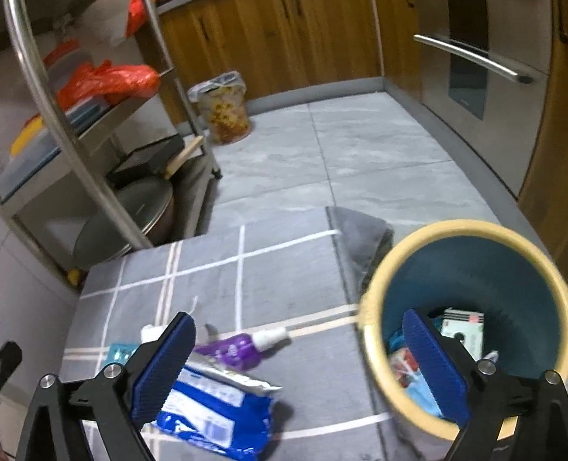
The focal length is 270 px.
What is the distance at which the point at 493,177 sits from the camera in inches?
21.49

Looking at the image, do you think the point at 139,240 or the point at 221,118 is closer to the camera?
the point at 139,240

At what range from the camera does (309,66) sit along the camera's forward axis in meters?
1.204

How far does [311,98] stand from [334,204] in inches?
34.21

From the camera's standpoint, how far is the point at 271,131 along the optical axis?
3.963ft

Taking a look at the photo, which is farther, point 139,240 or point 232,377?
point 139,240

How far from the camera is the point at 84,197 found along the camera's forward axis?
0.727m

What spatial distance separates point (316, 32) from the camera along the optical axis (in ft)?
3.504

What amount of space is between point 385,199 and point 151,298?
25.03 inches

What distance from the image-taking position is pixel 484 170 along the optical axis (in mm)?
590

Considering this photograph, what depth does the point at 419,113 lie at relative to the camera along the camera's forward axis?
94.9 centimetres

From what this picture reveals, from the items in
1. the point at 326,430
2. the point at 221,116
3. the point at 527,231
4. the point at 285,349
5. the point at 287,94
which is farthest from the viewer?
the point at 287,94

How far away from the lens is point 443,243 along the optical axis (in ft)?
0.968

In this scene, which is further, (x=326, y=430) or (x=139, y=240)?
(x=139, y=240)

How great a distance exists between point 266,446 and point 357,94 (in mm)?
1542

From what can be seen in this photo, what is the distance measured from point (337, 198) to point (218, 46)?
102.9 cm

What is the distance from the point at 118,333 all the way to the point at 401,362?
17.31 inches

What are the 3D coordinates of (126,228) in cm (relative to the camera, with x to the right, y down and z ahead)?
(-29.1, -0.6, 43.5)

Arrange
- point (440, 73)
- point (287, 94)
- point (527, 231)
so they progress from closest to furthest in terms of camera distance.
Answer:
point (527, 231), point (440, 73), point (287, 94)

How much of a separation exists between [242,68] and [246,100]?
18.8 centimetres

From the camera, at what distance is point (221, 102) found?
1.066m

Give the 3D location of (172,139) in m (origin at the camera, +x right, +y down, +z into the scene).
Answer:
(-0.361, -0.292, 0.778)

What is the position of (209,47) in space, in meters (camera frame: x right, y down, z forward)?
(-0.392, -0.932, 1.104)
